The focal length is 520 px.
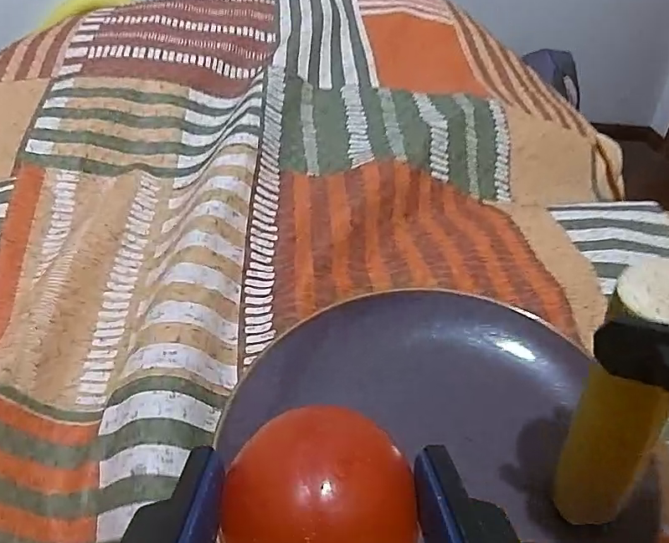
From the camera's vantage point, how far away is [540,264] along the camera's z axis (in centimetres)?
30.5

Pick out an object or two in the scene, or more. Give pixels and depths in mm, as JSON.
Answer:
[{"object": "patchwork bedspread", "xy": [120, 258], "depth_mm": 286}, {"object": "dark purple plate", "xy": [430, 350], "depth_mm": 240}, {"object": "cob", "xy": [619, 450], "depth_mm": 148}, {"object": "red tomato", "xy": [319, 509], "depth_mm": 93}]

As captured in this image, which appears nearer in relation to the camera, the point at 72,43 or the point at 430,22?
the point at 72,43

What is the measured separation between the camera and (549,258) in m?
0.31

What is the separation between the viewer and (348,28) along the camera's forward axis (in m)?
0.51

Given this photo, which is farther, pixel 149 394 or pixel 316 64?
pixel 316 64

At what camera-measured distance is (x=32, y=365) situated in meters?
0.21

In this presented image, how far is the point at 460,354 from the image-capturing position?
0.24m

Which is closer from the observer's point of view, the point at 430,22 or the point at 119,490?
the point at 119,490

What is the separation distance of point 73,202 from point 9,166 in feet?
0.20

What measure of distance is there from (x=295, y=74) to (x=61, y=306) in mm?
279

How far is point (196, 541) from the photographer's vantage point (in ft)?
0.27

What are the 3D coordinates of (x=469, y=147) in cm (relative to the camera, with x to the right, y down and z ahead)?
(10.9, -10.2, 40.0)

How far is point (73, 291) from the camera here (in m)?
0.25

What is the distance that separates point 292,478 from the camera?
9.6 cm

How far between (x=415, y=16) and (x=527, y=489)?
535 mm

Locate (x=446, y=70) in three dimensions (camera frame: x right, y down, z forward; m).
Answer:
(0.114, -0.206, 0.489)

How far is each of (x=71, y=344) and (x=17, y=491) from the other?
83mm
